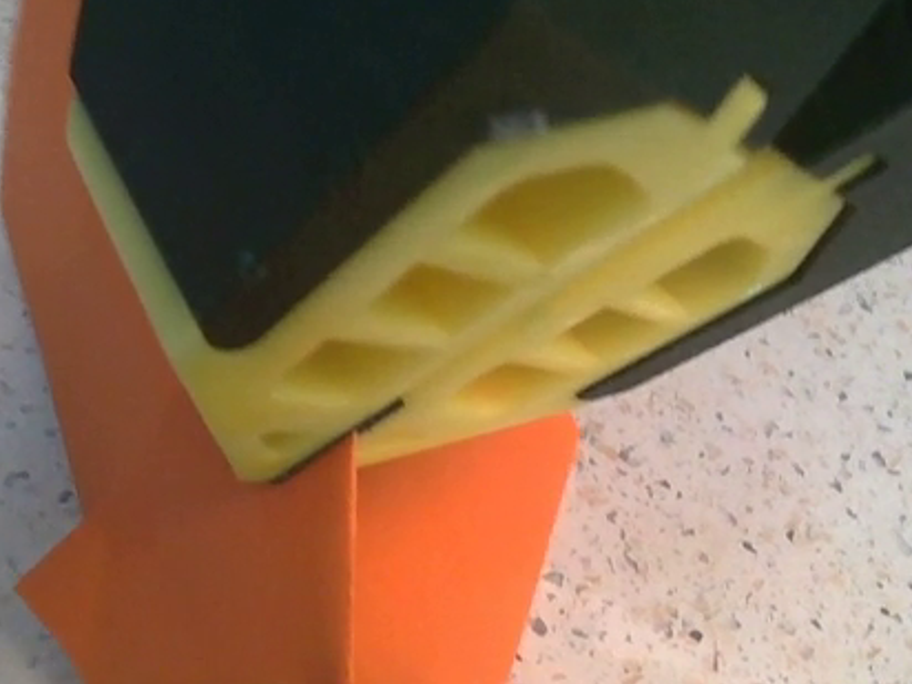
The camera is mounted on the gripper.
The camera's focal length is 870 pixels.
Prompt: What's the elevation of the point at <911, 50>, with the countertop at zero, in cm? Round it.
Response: 11 cm.

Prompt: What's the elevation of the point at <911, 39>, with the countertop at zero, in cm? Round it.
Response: 11 cm.

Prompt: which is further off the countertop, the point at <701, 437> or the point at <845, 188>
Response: The point at <845, 188>.

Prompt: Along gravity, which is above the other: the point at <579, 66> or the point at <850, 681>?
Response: The point at <579, 66>.

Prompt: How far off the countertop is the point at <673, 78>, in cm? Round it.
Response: 11 cm.

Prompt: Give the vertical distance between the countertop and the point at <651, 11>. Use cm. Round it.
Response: 12 cm.

